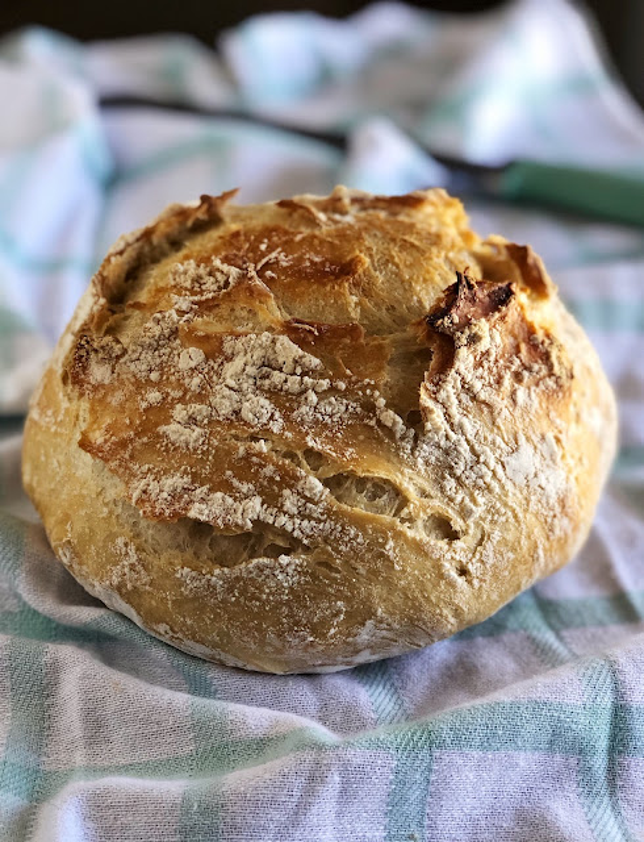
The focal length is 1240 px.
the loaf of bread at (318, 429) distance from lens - 398 mm
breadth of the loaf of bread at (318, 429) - 195 mm
